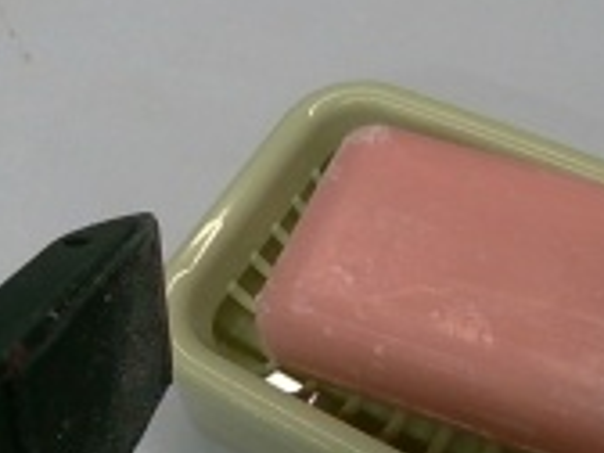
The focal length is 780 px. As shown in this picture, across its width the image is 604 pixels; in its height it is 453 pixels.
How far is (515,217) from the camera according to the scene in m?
0.14

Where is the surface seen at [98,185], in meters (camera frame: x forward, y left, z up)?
(0.227, 0.055, 0.012)

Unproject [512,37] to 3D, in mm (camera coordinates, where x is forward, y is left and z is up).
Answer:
(235, -65, 58)

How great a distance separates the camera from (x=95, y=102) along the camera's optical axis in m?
0.25

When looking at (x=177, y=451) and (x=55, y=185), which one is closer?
(x=177, y=451)

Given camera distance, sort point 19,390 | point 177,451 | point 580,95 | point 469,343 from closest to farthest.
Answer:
point 19,390, point 469,343, point 177,451, point 580,95

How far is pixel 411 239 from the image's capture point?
14.6 centimetres

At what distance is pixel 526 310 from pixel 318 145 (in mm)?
72

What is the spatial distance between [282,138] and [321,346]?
0.193 feet

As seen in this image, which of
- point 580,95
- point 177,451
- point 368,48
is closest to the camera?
point 177,451

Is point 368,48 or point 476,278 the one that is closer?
point 476,278

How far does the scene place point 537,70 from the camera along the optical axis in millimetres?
226

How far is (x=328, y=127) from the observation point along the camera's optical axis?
7.39 inches

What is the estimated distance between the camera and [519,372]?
131 millimetres

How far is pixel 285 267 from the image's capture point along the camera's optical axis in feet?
0.49

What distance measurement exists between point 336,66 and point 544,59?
0.06 m

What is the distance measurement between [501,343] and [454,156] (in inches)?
1.63

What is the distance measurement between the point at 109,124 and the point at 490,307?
0.14 m

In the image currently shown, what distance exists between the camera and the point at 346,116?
0.19 metres

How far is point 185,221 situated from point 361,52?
0.08 metres

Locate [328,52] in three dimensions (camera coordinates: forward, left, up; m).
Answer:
(0.243, -0.009, 0.054)

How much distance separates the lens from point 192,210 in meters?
0.22

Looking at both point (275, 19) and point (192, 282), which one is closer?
point (192, 282)
